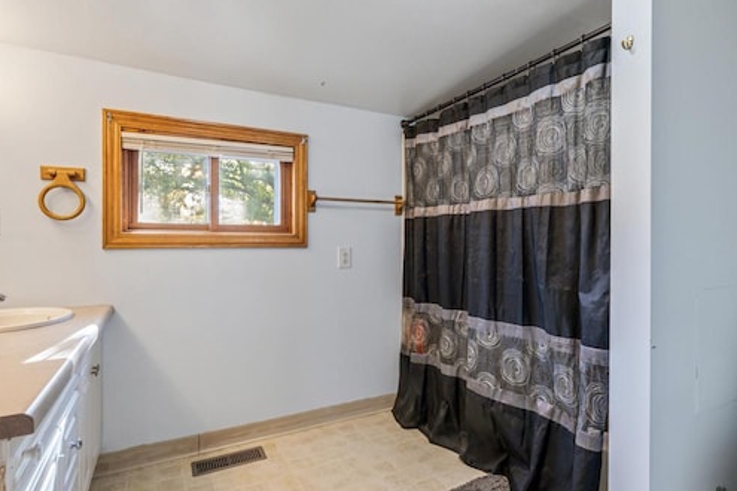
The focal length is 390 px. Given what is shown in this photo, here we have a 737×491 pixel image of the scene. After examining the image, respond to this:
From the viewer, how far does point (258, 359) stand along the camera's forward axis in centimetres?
232

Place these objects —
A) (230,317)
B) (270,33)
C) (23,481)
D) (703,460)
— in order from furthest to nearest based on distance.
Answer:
(230,317)
(270,33)
(703,460)
(23,481)

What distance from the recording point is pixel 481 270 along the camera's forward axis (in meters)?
1.98

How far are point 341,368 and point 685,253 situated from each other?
194cm

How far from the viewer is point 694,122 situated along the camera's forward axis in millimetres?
1279

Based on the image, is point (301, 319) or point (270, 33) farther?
point (301, 319)

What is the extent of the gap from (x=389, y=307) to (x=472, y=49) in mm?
1645

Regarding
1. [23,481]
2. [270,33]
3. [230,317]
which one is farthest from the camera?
[230,317]

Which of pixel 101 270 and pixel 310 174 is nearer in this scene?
pixel 101 270

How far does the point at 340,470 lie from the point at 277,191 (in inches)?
62.9

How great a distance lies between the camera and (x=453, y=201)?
2.21 metres

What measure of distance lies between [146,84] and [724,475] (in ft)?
9.99

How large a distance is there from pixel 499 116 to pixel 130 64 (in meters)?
1.85

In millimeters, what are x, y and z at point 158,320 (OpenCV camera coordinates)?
(-1091, 390, 2088)

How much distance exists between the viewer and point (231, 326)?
7.37 ft

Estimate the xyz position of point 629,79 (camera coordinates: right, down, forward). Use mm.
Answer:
(832, -530, 1203)

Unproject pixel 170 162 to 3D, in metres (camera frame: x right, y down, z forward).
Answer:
(-1.09, -0.46, 2.18)

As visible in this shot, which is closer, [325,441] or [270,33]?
[270,33]

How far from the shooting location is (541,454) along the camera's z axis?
5.32 ft

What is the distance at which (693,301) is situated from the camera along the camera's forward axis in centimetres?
130

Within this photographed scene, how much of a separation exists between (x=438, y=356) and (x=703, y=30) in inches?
75.3

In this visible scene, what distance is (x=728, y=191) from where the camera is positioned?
141 cm

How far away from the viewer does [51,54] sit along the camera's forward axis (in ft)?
6.12
